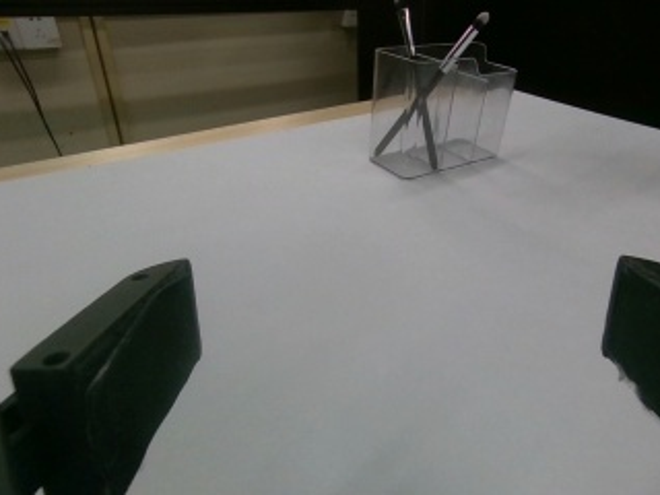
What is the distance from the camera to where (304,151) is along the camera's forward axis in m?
0.444

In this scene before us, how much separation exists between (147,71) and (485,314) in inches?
55.31

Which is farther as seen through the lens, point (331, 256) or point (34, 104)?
point (34, 104)

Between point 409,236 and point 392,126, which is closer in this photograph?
point 409,236

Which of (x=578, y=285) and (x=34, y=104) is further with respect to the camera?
(x=34, y=104)

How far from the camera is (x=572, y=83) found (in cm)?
95.9

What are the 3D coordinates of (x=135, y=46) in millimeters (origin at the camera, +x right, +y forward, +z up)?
(-560, 1320, 580)

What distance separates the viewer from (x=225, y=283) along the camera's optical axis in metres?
0.268

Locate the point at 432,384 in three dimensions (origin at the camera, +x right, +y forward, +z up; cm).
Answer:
(4.8, 20.7, -6.4)

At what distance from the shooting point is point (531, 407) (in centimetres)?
19.6

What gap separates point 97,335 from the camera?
2.55 inches

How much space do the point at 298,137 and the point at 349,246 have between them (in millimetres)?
212

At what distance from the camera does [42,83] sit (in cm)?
122.6

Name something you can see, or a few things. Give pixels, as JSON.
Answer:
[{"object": "clear plastic organiser", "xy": [444, 112]}]

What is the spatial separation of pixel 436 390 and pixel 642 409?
9.5 cm

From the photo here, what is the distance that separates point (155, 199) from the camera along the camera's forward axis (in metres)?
0.354

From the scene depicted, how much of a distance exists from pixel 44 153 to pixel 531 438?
1.462m

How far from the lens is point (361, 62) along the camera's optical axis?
146.5 cm
